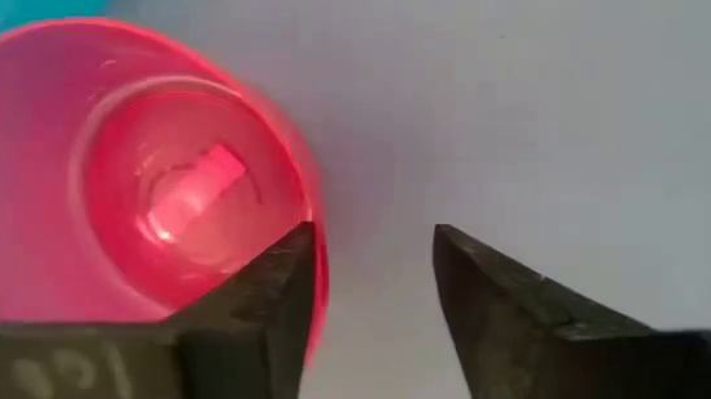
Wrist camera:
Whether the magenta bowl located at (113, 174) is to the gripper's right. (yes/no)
No.

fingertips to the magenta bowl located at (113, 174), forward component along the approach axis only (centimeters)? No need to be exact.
3

